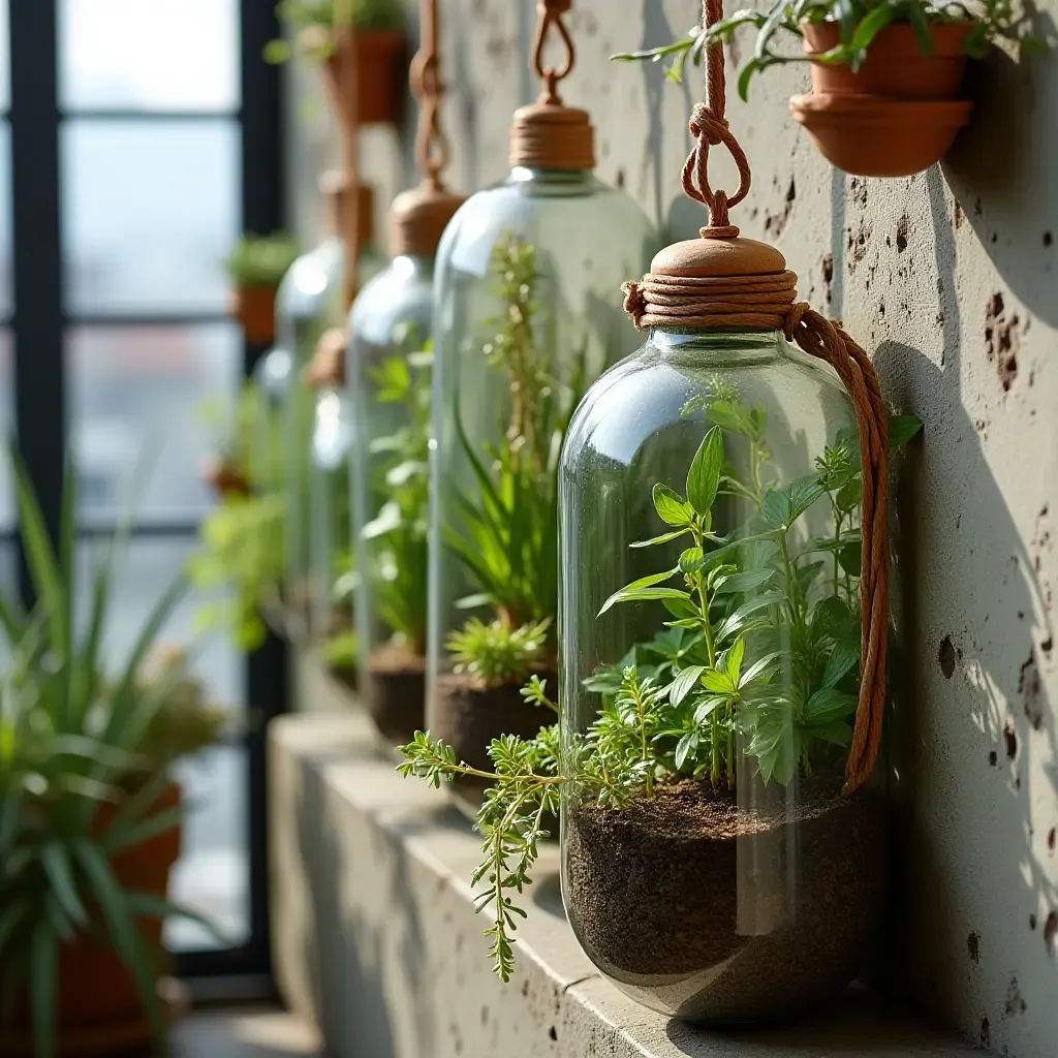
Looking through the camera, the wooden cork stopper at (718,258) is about 1.14 m away.
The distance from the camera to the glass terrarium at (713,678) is 1.12 m.
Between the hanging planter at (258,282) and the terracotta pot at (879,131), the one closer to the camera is the terracotta pot.
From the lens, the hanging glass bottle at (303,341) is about 2.21 m away.
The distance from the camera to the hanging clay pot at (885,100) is 1.06 m.
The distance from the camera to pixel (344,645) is 2.01 m.
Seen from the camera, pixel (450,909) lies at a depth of 1.48 m.
